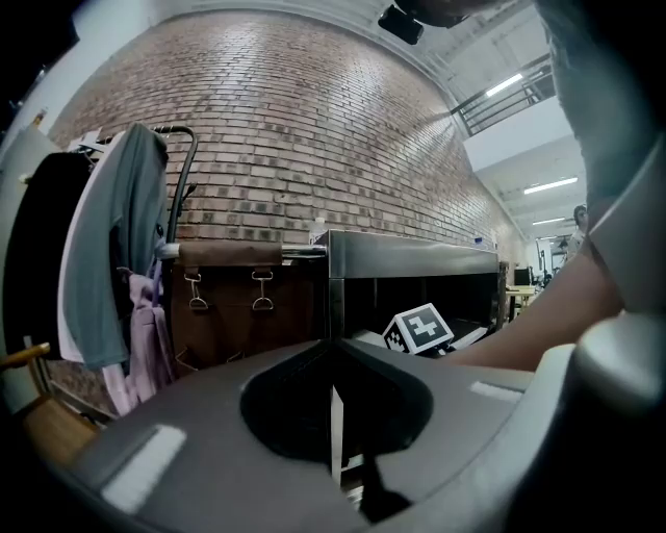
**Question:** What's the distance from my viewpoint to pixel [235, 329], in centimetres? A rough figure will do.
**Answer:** Approximately 22 centimetres.

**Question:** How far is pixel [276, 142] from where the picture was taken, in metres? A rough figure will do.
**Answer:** Approximately 0.66 metres.

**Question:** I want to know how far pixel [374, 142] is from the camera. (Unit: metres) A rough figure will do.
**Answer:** Approximately 0.91 metres.

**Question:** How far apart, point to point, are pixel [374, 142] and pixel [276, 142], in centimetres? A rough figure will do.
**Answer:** Approximately 67 centimetres.

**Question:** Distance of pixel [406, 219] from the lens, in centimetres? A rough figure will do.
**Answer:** Approximately 97 centimetres.

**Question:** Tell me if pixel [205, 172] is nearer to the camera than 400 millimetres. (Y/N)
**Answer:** N.

